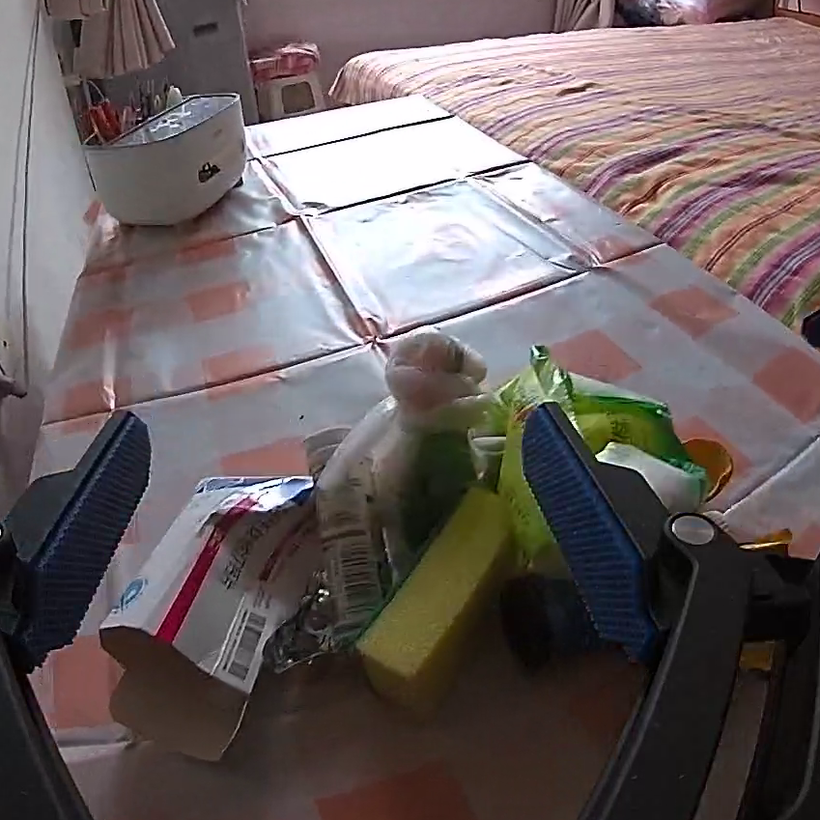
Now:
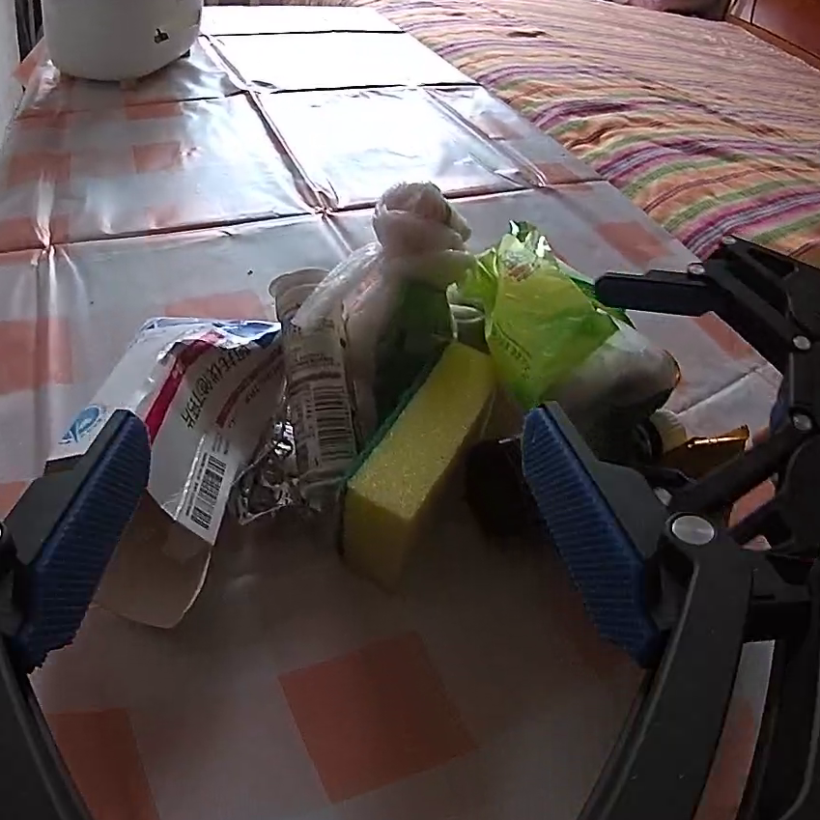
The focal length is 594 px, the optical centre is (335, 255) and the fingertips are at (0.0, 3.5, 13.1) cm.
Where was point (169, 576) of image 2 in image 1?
[212, 717]
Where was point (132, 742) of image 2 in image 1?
out of view
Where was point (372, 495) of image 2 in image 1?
[394, 635]
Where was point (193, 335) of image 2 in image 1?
[229, 504]
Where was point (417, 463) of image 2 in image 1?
[439, 601]
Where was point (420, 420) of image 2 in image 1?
[440, 564]
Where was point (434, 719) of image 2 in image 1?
out of view
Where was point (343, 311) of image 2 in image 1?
[371, 465]
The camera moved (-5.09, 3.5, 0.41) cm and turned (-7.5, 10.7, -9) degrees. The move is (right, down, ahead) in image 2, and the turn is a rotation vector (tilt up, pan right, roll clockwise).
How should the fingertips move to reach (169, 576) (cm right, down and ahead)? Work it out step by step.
Same point in image 1: (212, 717)
Lens distortion: too large to triangulate
Depth ~ 18.3 cm
Right of the camera ~ -5.9 cm
Down from the camera ~ 11.4 cm
Offset = (right, down, depth) - fingertips = (-5.9, 11.4, 18.3) - (0.0, 3.5, 13.1) = (-5.9, 7.9, 5.2) cm
Is that point where the fingertips would close? no
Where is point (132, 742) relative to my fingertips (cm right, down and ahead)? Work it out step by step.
Same point in image 1: out of view, so can't triangulate
Depth ~ 14.2 cm
Right of the camera ~ -6.9 cm
Down from the camera ~ 16.6 cm
Offset = (right, down, depth) - fingertips = (-6.9, 16.6, 14.2) - (0.0, 3.5, 13.1) = (-6.9, 13.1, 1.1) cm
Is that point where the fingertips would close? no
